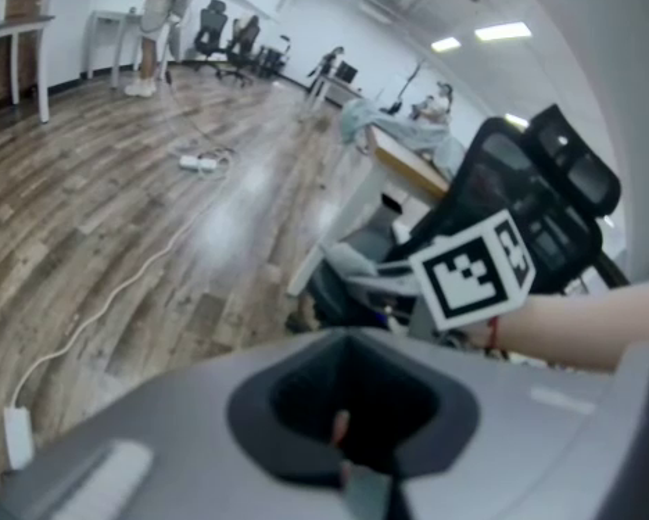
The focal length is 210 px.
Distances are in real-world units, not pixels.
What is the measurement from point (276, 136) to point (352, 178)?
0.938 meters

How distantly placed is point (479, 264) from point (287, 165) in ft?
5.872

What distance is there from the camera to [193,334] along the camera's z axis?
68.4 cm

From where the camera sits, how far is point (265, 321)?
843mm

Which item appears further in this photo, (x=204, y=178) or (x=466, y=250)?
(x=204, y=178)

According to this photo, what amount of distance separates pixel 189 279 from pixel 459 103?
248.69 inches

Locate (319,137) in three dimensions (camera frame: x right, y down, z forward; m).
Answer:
(-0.088, -1.620, 2.476)

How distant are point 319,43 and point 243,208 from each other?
18.213ft

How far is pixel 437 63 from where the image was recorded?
325.1cm

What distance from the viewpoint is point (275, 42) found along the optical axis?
11.312 feet

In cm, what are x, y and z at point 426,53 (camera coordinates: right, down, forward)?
(241.9, -496.2, 318.7)

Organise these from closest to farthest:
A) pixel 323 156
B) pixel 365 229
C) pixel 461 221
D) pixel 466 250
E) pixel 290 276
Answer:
pixel 466 250, pixel 365 229, pixel 461 221, pixel 290 276, pixel 323 156

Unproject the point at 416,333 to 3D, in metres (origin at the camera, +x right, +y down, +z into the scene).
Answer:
(0.078, 0.066, 0.168)

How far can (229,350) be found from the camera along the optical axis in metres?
0.715

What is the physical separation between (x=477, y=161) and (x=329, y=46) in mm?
5909

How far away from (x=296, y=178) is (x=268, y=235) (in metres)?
0.716

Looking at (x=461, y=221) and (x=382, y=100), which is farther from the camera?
(x=382, y=100)

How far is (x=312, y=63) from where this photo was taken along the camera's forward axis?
3863 mm

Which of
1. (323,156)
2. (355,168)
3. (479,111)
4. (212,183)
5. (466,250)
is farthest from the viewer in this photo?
(479,111)

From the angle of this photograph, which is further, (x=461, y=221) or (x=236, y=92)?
(x=236, y=92)

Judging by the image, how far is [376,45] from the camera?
11.021ft

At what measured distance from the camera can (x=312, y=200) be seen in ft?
4.944

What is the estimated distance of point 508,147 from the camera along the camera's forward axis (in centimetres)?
35.8
